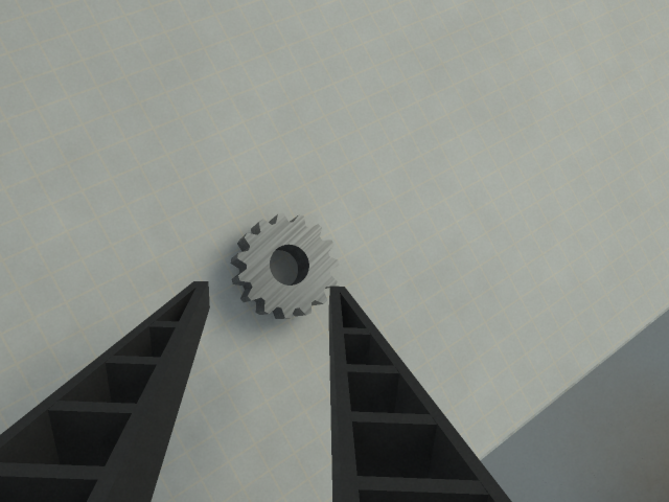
The straight-line distance between the gear at x=304, y=256 and pixel x=401, y=284 is 1.6 inches.
From the viewpoint of this photo, the gear at x=304, y=256 is 6.5 inches away.
The picture puts pixel x=581, y=402 at a depth of 40.9 inches.
From the camera, pixel x=594, y=222 is more distant than pixel x=112, y=332 by 2.7 inches.
Pixel x=0, y=82 and pixel x=343, y=128 differ in depth, and the closer of them is pixel x=0, y=82.
A string stretched from pixel x=594, y=222 to pixel x=581, y=402 would measure 37.1 inches.
Straight-line distance, pixel x=343, y=128 to pixel x=0, y=82: 4.2 inches.
Pixel x=214, y=107 has a depth from the camera of 6.8 inches.
